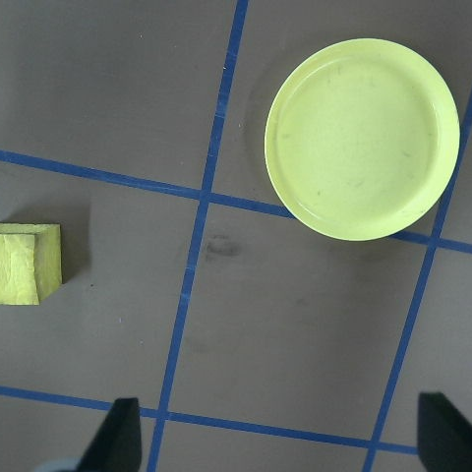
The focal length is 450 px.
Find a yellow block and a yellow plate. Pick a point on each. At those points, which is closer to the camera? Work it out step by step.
Yellow block: at (13, 265), depth ≈ 38.3 cm
Yellow plate: at (363, 139), depth ≈ 43.5 cm
Compare the depths: 38.3 < 43.5
Answer: yellow block
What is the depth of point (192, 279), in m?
0.456
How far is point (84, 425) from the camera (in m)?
0.481
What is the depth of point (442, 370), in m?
0.495
